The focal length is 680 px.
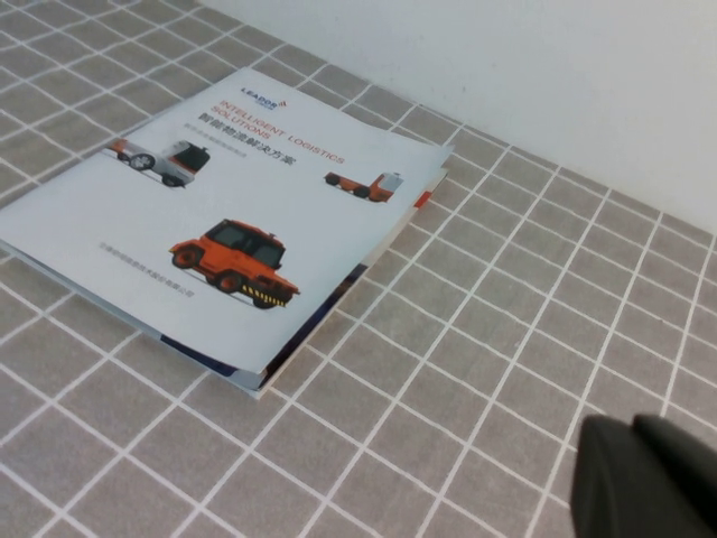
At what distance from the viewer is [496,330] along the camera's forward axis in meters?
0.469

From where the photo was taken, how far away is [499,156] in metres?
0.628

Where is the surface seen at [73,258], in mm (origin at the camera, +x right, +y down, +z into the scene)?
(-175, -16, 424)

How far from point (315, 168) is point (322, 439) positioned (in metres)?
0.246

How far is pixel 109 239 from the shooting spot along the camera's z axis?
0.442m

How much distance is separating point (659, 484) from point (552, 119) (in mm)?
568

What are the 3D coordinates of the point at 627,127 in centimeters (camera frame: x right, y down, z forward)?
(23.2, -13.4, 58.7)

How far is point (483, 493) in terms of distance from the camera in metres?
0.376

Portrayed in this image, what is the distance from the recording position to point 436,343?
0.447 metres

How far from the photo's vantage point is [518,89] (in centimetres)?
61.2

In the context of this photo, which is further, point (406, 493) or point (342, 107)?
point (342, 107)

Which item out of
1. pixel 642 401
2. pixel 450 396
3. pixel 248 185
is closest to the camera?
pixel 450 396

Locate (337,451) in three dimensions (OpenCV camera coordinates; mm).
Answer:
(-10, 92, 374)

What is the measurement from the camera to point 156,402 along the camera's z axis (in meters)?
0.371

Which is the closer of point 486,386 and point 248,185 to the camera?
point 486,386

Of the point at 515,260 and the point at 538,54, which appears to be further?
the point at 538,54

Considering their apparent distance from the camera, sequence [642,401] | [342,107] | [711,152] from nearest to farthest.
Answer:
[642,401], [711,152], [342,107]

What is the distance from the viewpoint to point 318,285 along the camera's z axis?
45.5 cm

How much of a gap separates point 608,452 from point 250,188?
17.13 inches

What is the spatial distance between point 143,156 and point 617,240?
388 millimetres

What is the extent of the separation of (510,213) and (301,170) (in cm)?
17.7

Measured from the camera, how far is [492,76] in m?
0.616

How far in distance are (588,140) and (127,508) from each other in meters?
0.485
